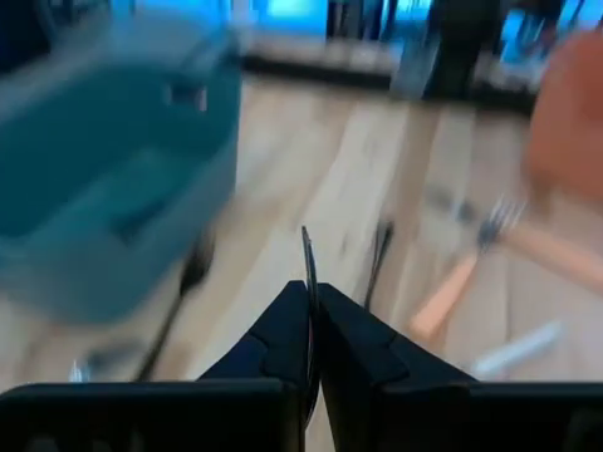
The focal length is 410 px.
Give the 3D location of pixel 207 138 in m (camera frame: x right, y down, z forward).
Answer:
(-0.107, -0.099, 0.458)

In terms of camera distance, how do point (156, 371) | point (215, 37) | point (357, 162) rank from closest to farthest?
point (156, 371), point (357, 162), point (215, 37)

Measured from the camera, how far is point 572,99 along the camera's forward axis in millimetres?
403

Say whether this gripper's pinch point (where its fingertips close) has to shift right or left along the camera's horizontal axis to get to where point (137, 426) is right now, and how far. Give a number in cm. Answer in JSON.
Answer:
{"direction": "left", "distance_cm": 1.7}

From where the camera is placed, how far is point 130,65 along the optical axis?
42.7cm

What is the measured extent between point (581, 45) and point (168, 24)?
11.178 feet

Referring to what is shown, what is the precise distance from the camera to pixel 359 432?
68mm

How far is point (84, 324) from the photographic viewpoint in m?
0.317

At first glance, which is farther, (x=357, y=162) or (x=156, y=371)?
(x=357, y=162)

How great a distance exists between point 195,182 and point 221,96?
0.127 m

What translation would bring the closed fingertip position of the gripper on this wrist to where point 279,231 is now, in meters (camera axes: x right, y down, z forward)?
(-0.025, -0.014, 0.301)

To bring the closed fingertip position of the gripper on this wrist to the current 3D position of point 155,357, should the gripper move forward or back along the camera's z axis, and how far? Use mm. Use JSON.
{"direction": "forward", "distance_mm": 196}

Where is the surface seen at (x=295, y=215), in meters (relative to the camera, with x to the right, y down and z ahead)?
(-0.007, -0.011, 0.429)

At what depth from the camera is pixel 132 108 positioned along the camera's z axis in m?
0.451

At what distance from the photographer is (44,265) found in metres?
0.243

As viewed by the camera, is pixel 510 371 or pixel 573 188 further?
pixel 573 188

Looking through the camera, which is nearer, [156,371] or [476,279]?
[156,371]

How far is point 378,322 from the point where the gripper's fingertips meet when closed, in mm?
31

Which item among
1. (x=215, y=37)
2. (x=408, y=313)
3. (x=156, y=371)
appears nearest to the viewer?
(x=156, y=371)

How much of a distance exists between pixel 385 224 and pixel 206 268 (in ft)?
0.602

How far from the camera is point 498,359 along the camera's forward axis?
0.309 m

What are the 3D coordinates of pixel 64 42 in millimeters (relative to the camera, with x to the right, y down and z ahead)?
(-1822, -1416, 2991)

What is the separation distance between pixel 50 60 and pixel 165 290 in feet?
10.261

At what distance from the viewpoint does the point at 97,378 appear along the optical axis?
0.290m

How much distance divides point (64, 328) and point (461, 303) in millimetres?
333

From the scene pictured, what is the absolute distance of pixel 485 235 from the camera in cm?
41.0

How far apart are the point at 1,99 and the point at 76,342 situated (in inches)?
107.78
